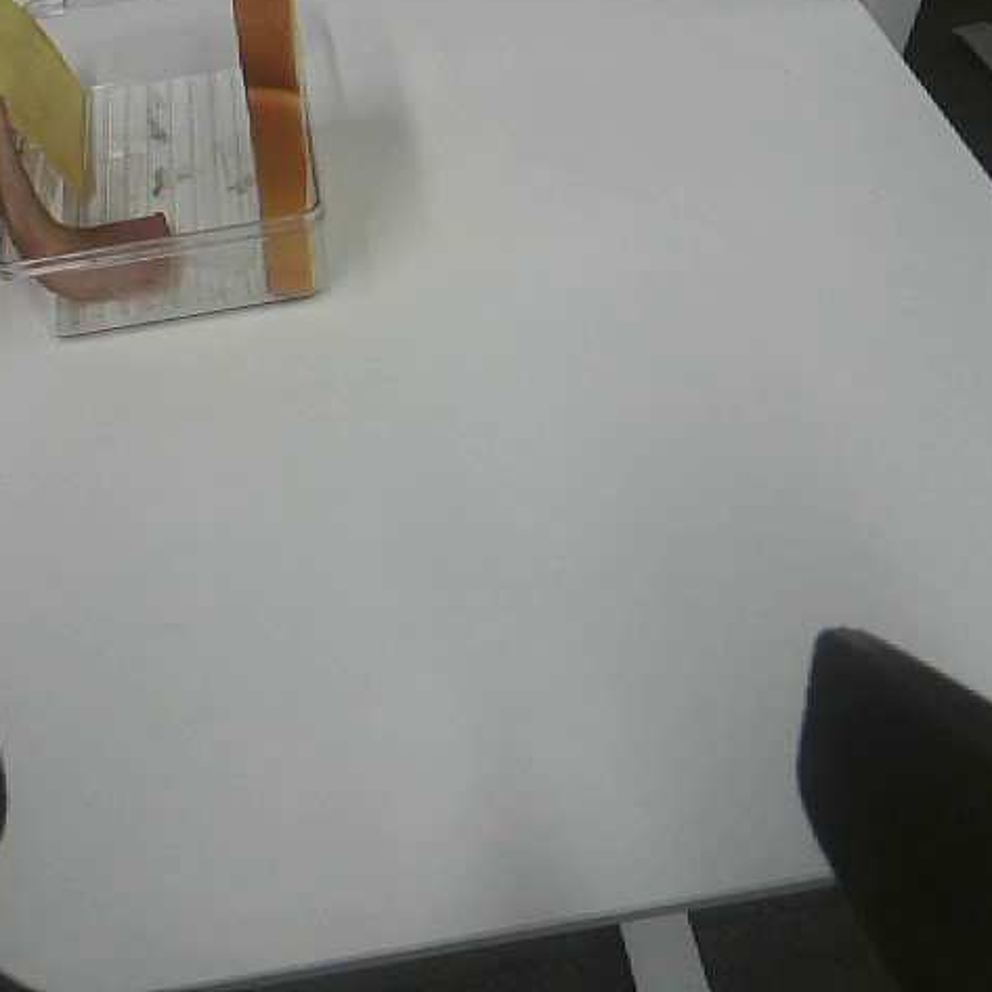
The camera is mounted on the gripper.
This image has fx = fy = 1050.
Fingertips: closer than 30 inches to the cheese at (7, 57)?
Yes.
